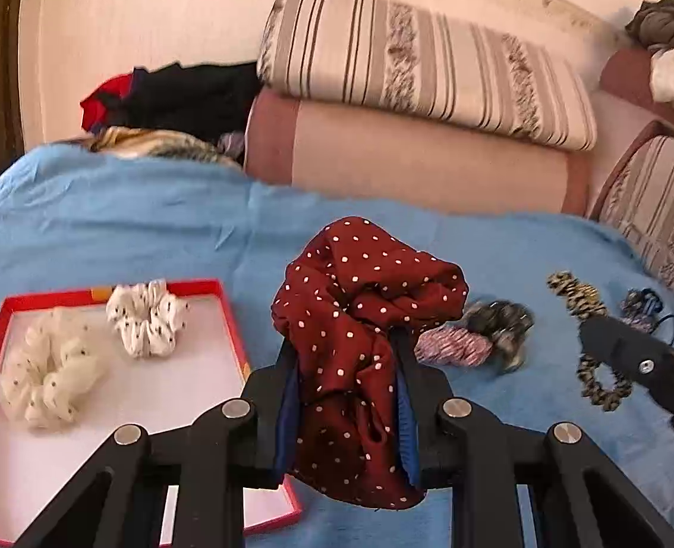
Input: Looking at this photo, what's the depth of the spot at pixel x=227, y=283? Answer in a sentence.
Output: The camera is separated from the spot at pixel x=227, y=283 by 43.3cm.
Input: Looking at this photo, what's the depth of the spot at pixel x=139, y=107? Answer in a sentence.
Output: The camera is separated from the spot at pixel x=139, y=107 by 70.5cm.
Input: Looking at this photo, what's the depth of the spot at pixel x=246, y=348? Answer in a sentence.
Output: The camera is separated from the spot at pixel x=246, y=348 by 35.6cm.
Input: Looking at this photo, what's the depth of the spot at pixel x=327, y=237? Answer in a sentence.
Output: The camera is separated from the spot at pixel x=327, y=237 by 12.6cm.
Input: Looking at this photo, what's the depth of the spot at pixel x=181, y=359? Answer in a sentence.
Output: The camera is separated from the spot at pixel x=181, y=359 by 32.0cm.
